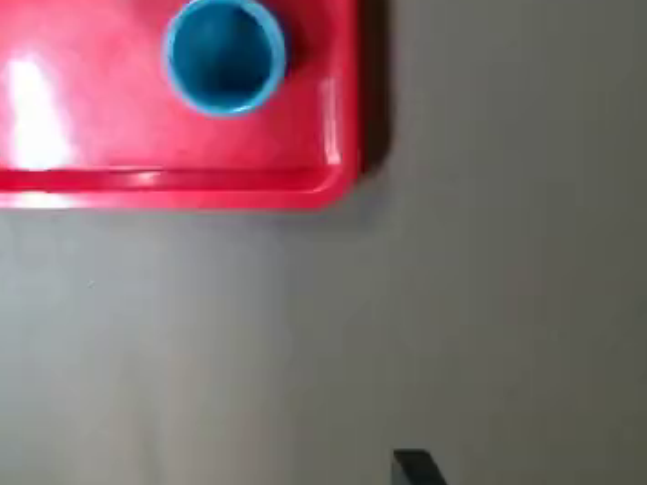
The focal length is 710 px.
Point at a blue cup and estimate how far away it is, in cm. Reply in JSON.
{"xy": [223, 39], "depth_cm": 49.3}
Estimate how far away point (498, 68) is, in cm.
46.4
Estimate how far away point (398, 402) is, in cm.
56.4
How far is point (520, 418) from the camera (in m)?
0.541
